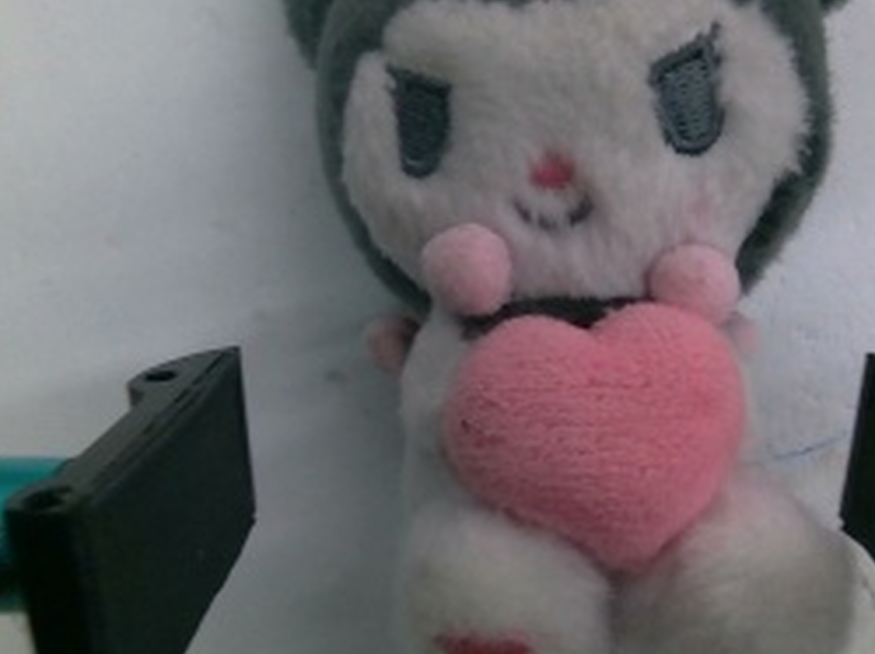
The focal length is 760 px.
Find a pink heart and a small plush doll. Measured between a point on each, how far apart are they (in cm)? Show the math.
Pink heart: at (593, 424), depth ≈ 6.9 cm
Small plush doll: at (572, 78), depth ≈ 7.7 cm
Offset in the image plane ≈ 3.4 cm
Depth offset = 7.7 - 6.9 = 0.8 cm
Distance = √(offset in the image plane² + depth offset²) = √(3.4² + 0.8²) = 3.5 cm
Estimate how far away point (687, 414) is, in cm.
7.1
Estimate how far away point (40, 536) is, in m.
0.061
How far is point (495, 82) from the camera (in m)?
0.079
